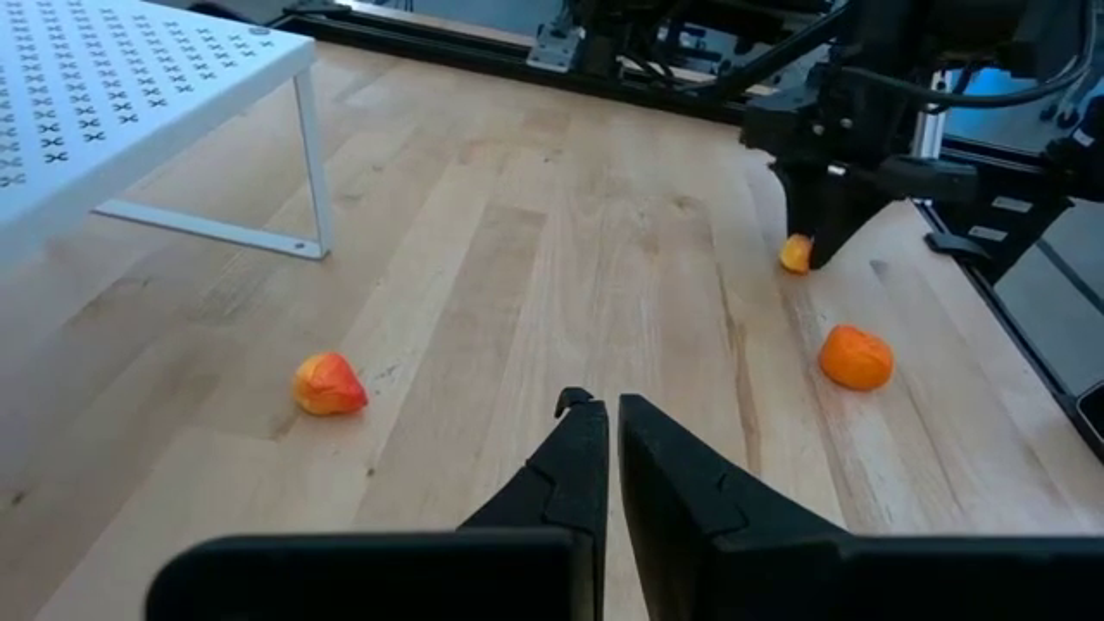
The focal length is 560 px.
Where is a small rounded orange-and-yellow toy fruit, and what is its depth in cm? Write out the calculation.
Pixel: (328, 390)
Opposite edges: (310, 356), (339, 413)
Size in pixels = √((339 − 310)² + (413 − 356)²) = 64 px
True size ≈ 3.1 cm
Distance = focal length × true size ÷ size in pixels = 560 × 3.1 ÷ 64 = 27.1 cm
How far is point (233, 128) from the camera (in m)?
0.476
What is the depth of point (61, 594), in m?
0.204
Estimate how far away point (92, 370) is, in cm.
27.6
